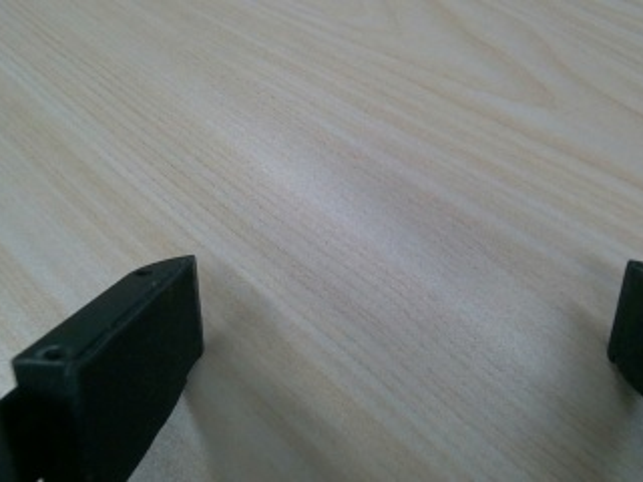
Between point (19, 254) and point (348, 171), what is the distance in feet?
0.29

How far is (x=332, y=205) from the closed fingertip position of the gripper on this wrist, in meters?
0.02

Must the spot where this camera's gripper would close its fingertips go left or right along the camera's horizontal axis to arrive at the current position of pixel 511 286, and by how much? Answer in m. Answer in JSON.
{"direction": "right", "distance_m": 0.028}

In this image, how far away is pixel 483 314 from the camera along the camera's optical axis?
101 mm

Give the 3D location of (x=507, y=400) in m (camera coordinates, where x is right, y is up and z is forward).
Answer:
(0.041, -0.035, 0.092)

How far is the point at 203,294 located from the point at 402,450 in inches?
2.29

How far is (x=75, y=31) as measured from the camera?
0.16m

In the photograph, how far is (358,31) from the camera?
0.15 metres

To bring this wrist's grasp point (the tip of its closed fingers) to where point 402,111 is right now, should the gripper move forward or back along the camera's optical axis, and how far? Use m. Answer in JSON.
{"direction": "forward", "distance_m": 0.020}

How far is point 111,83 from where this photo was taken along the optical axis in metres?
0.14

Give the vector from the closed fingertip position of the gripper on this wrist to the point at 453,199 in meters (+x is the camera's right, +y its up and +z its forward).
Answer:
(0.017, 0.018, 0.005)

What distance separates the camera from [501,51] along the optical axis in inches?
5.51

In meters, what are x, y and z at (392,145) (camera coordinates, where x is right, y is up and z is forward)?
(0.021, 0.028, 0.125)

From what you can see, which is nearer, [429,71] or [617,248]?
[617,248]

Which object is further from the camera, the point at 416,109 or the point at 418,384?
the point at 416,109

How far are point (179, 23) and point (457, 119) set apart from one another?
0.10m

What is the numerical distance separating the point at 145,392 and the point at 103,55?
128 mm

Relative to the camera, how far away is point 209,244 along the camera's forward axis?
115 mm

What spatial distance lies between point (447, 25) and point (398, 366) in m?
0.12

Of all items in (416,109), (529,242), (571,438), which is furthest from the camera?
(416,109)

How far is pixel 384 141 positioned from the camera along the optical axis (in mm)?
126

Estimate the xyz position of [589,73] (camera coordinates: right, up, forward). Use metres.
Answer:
(0.087, 0.054, 0.133)

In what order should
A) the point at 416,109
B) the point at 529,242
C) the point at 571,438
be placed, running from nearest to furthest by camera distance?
the point at 571,438, the point at 529,242, the point at 416,109

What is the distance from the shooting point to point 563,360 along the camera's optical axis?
9.5 centimetres

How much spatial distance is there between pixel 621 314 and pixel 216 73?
0.13 m

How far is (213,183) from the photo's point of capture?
0.12 m

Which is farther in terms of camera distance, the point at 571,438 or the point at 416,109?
the point at 416,109
